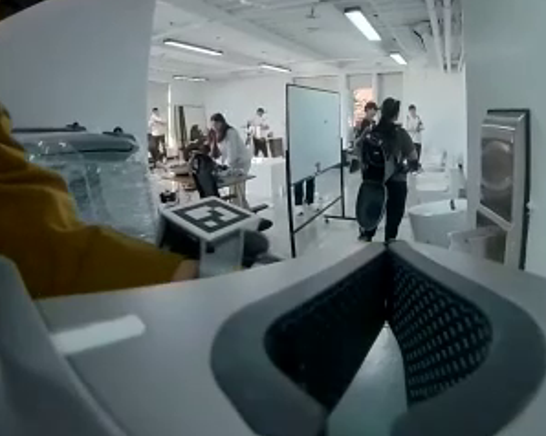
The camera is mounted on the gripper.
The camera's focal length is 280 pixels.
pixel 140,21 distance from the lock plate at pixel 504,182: 261.6 cm
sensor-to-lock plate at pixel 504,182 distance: 18.0 cm
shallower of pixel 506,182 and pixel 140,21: pixel 506,182
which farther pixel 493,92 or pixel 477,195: pixel 477,195
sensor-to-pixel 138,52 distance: 202.7 cm
